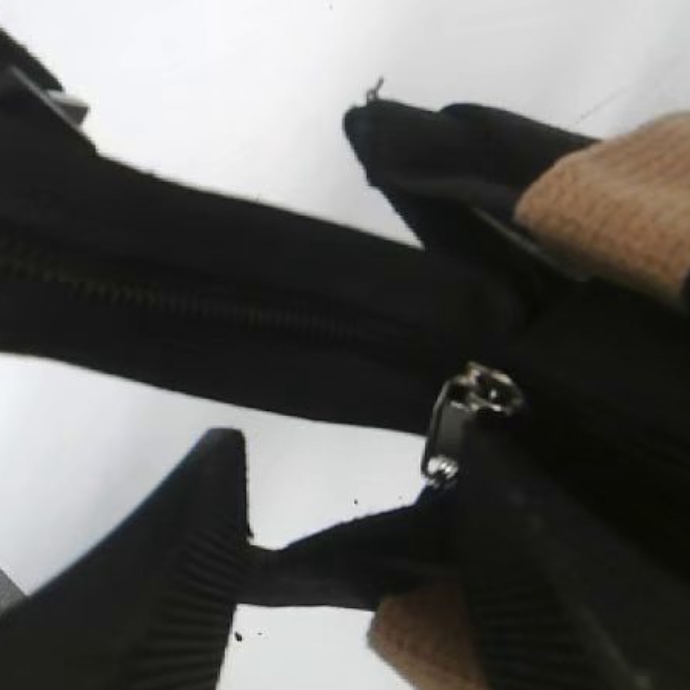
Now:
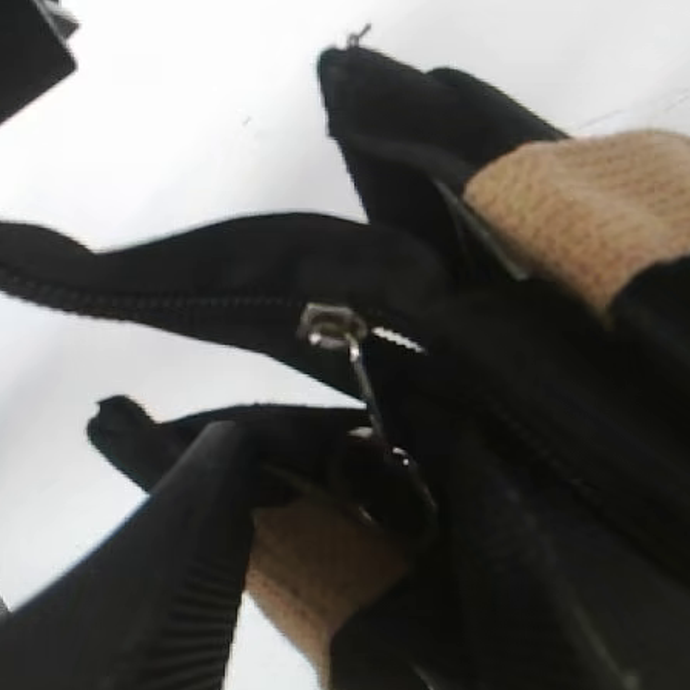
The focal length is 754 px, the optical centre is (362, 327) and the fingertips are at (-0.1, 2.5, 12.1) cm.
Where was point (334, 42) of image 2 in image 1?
[354, 101]
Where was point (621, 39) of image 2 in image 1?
[602, 31]
